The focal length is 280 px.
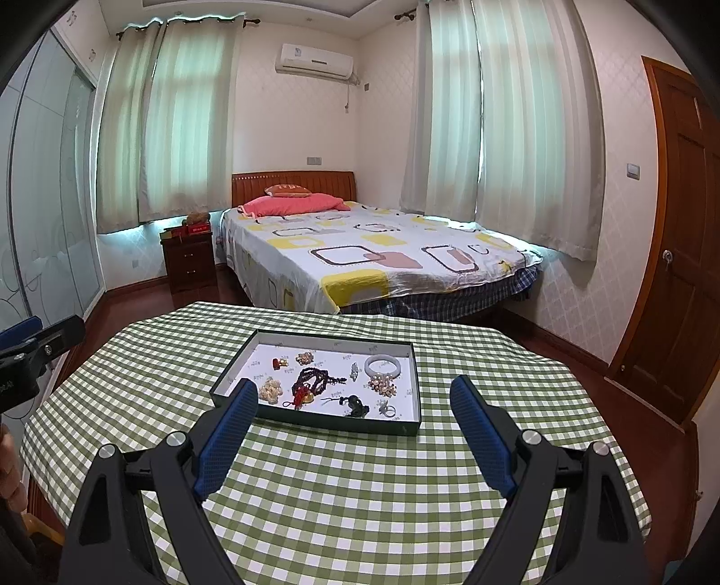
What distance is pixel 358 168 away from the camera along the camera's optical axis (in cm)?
279.2

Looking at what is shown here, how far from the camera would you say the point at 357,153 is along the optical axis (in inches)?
107.98

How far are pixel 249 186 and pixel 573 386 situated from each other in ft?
8.91

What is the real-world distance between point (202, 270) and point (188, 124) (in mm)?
1379

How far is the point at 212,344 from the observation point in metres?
0.56

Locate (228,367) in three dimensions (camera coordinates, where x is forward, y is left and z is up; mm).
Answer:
(445, 218, -103)

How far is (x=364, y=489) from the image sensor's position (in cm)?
29.1

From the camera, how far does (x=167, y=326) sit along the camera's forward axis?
0.62 metres

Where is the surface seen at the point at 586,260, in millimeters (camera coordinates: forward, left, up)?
(1103, -1303, 274)

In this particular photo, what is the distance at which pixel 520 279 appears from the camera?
1311 millimetres

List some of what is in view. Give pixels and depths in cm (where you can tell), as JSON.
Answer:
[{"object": "tray", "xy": [411, 383]}, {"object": "checked tablecloth", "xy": [360, 495], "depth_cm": 28.2}, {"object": "pale bangle", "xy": [383, 365]}, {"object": "dark bead string", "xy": [314, 380]}, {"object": "small ring", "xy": [388, 410]}]

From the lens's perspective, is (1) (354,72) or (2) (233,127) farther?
(1) (354,72)

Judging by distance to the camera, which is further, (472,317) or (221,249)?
(221,249)

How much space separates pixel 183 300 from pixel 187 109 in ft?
5.71

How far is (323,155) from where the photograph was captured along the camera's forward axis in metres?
2.63

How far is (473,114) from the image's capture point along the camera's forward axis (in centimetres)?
141.7

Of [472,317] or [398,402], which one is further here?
[472,317]

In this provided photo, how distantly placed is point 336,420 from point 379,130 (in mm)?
2825
